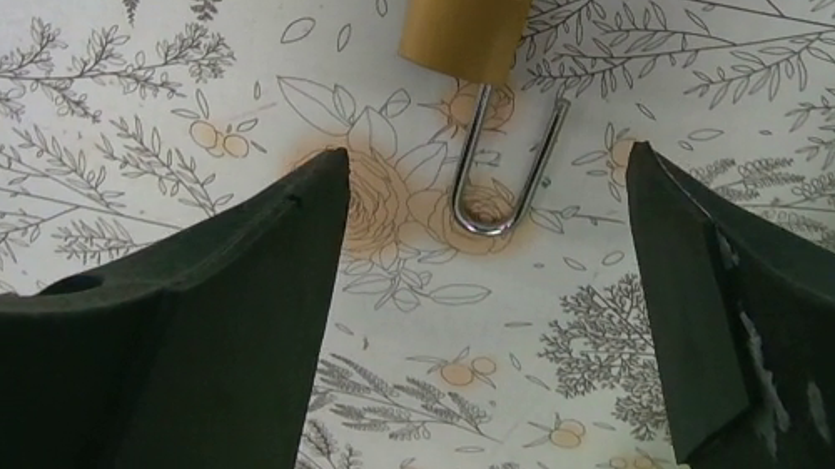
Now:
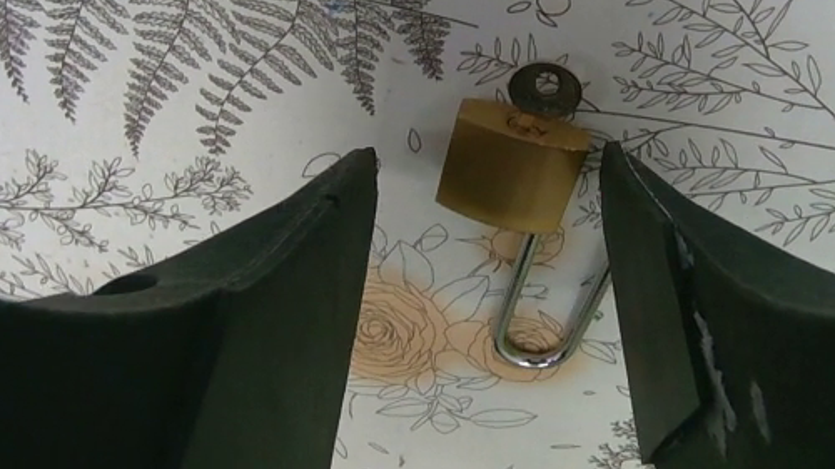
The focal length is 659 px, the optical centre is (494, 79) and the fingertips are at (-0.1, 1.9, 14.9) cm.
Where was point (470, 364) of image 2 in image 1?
[429, 236]
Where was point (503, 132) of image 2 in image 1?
out of view
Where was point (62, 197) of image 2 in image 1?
[62, 66]
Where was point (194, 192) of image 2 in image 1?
[183, 60]
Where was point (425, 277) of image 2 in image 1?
[389, 145]
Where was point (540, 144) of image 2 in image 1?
out of view
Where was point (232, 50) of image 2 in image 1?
out of view
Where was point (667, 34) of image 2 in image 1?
out of view
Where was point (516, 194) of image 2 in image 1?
[471, 49]
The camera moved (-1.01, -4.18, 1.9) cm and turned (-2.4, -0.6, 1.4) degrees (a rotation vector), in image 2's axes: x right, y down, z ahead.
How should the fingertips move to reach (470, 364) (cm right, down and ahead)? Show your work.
In image 1: (429, 236)
Lens distortion: small
Without the rotation = (429, 236) rotated by (2.4, 0.6, -1.4) degrees = (440, 208)
Disparity in y = 208 - 364 = -156 px
Pixels from centre = 208 - 79 = 129 px
Depth = (focal length · move down - pixels from centre · move ahead) / disparity = (659 · (-4.18) - 129 · 1.9) / (-156) = (-2754.62 - 245.1) / (-156) = -2999.72 / (-156) = 19.2 cm
Right of the camera = (x - centre x) · depth / focal length = (470 - 494) · 19.2 / 659 = -0.7 cm
Down from the camera = (y - centre y) · depth / focal length = (364 - 79) · 19.2 / 659 = 8.3 cm
From the fingertips = (right, down, depth) - fingertips = (-0.7, 8.3, 19.2) - (-0.1, 1.9, 14.9) = (-0.6, 6.4, 4.3) cm
Is that point where the fingertips would close? no
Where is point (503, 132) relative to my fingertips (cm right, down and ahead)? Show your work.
In image 1: out of view, so can't triangulate
Depth ≈ 14.1 cm
Right of the camera = (x - centre x) · depth / focal length = (503 - 494) · 14.1 / 659 = 0.2 cm
Down from the camera = (y - centre y) · depth / focal length = (132 - 79) · 14.1 / 659 = 1.1 cm
From the fingertips = (right, down, depth) - fingertips = (0.2, 1.1, 14.1) - (-0.1, 1.9, 14.9) = (0.3, -0.8, -0.8) cm
Is that point where the fingertips would close? maybe
